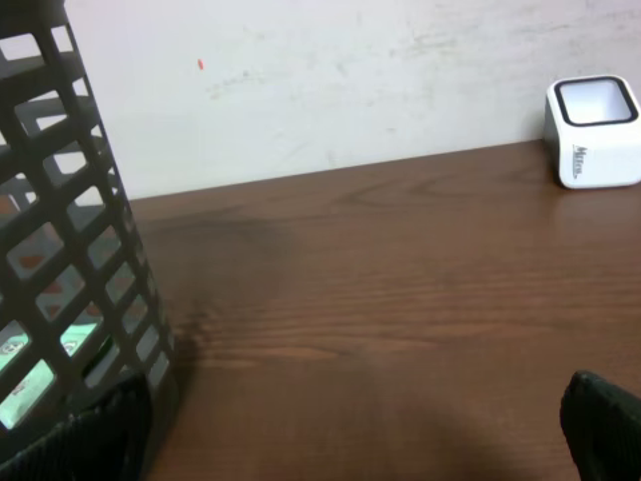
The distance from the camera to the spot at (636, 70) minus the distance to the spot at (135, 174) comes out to -135 mm.
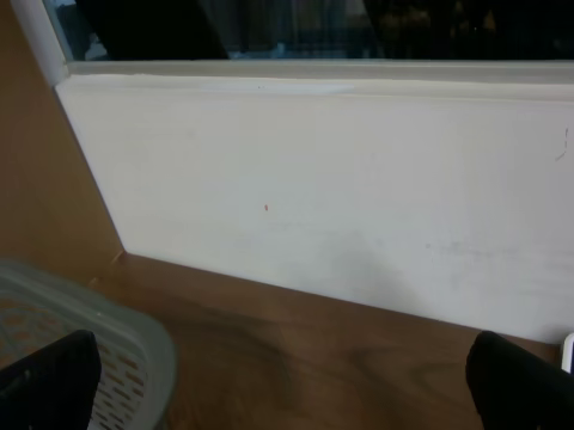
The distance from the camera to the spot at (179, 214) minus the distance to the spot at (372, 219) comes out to 144 mm.
